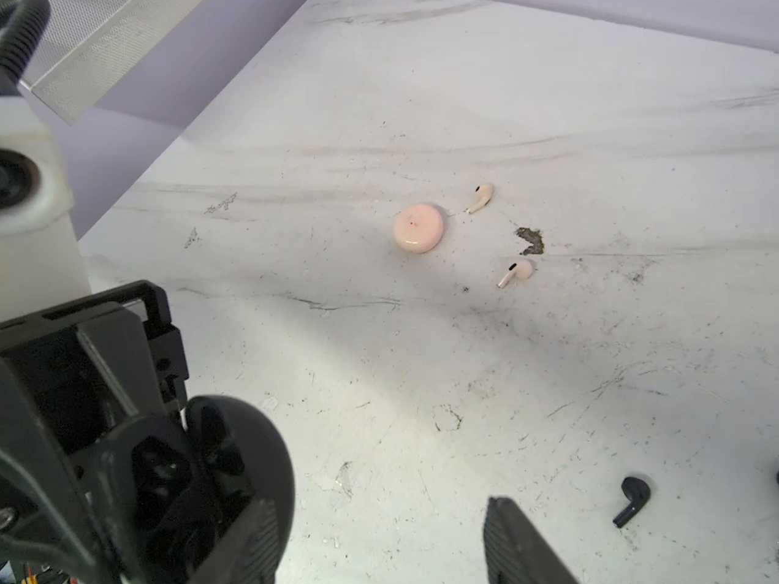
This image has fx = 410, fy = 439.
- Determine the axial distance between the fingertips and the lid at pixel x=239, y=439.
- 0.6 in.
- What distance along the pointing axis separates the jaws from the shut pink case at pixel x=418, y=228?
- 12.5 in.
- Relative to the claw's center line in the wrist camera, how far up or down is the lid at pixel x=239, y=439?
- Up 0.3 in.
- Where is the shut pink case at pixel x=418, y=228 left-right relative to the gripper fingers, and how far?
- Right 1.5 in.
- Tell me whether the lid at pixel x=239, y=439 sits left of the fingers.
- Yes.
